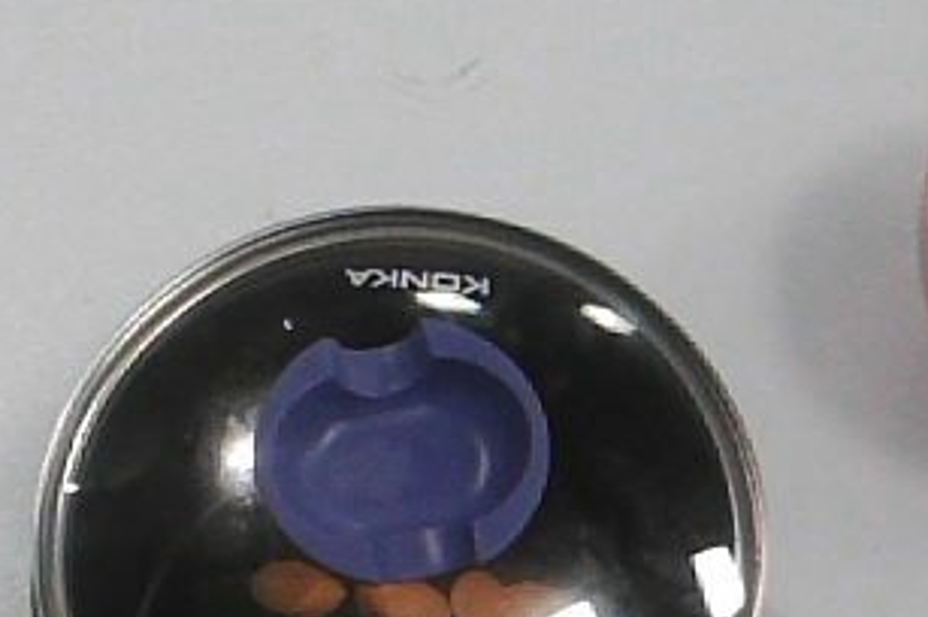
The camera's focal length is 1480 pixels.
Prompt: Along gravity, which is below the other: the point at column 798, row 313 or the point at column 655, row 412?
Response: The point at column 798, row 313.

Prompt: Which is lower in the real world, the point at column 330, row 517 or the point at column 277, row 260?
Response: The point at column 277, row 260.

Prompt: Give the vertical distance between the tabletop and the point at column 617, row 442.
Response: About 8.0 cm.

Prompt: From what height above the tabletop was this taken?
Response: About 40.3 cm.

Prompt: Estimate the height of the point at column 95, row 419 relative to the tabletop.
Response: About 8.7 cm.

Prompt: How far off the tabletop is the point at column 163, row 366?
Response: About 8.4 cm.

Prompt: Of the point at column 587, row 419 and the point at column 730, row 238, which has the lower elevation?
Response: The point at column 730, row 238.

